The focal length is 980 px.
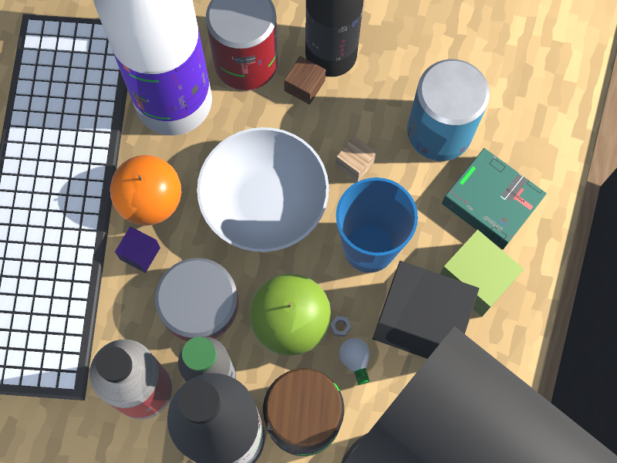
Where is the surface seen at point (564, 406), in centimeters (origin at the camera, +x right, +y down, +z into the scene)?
(46.5, 31.8, 178.3)

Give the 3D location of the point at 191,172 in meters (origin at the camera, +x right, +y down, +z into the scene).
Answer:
(-0.130, -0.066, 1.090)

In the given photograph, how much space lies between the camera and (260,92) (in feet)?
3.671

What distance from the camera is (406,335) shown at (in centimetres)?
96.2

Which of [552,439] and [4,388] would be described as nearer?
[552,439]

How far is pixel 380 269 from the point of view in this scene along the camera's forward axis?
105.2 centimetres

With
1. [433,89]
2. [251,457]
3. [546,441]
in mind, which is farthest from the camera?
[433,89]

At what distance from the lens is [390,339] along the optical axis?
1007mm

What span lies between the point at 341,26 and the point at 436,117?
0.452ft

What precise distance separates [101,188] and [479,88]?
41.7 cm

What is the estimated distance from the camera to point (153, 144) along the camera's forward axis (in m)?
1.099

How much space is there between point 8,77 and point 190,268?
32.4 cm

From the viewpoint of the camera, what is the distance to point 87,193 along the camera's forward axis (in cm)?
106.4

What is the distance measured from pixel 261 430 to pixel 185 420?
5.62 inches

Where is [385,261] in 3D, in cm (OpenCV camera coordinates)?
(7.8, 3.0, 99.1)

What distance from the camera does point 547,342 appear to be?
1037 mm

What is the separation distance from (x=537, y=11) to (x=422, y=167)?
0.242 meters

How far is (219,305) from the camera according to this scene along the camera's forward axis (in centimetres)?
101.0

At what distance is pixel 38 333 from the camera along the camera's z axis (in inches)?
40.10

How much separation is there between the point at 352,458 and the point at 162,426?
0.713 meters

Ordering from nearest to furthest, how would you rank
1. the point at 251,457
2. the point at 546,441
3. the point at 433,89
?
the point at 546,441
the point at 251,457
the point at 433,89

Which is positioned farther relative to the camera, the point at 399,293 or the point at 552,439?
the point at 399,293
